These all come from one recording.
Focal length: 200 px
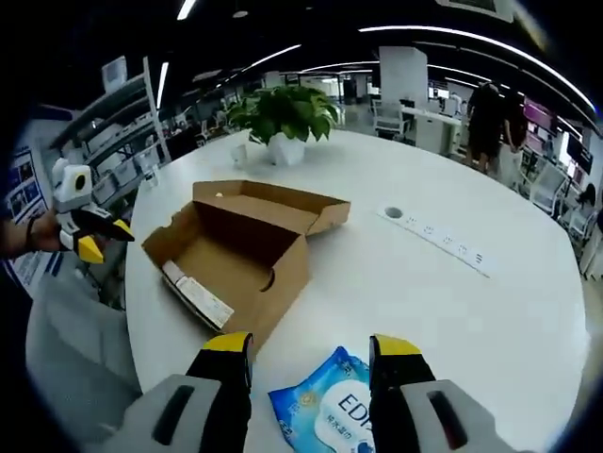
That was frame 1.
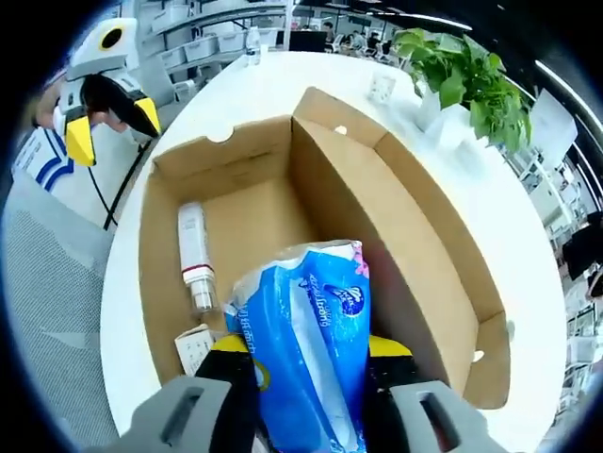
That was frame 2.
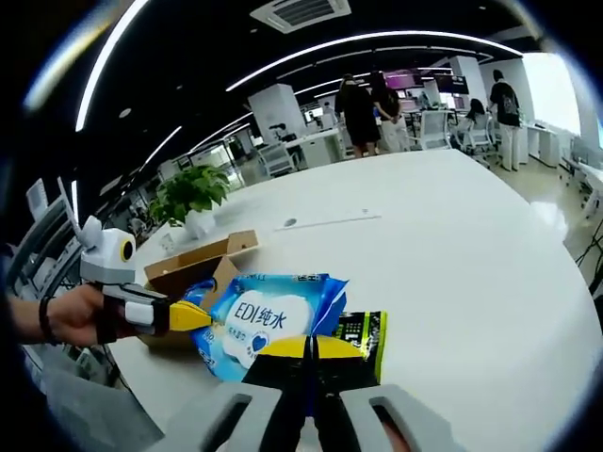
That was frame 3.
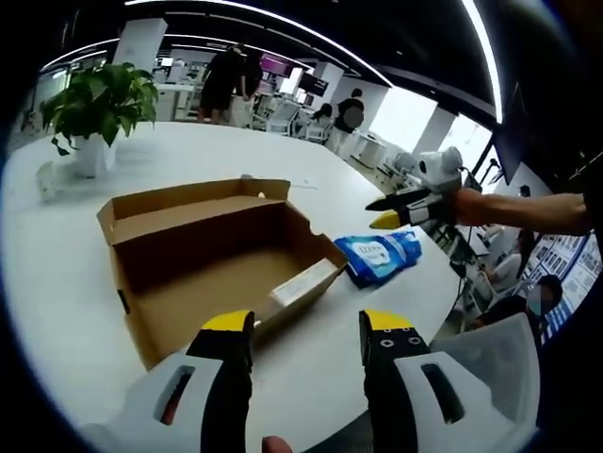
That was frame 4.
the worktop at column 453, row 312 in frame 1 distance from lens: 23 cm
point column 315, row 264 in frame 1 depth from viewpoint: 33 cm
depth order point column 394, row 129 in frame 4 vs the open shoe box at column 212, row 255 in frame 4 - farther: point column 394, row 129 in frame 4
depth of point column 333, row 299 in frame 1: 28 cm
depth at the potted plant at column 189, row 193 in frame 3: 65 cm
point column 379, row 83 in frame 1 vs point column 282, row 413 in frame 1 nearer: point column 282, row 413 in frame 1
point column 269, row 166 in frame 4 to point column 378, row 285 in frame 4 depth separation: 26 cm
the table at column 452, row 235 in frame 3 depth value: 31 cm
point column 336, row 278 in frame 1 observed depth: 30 cm
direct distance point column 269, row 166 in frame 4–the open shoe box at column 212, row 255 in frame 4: 46 cm
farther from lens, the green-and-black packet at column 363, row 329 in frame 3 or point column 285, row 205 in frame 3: point column 285, row 205 in frame 3
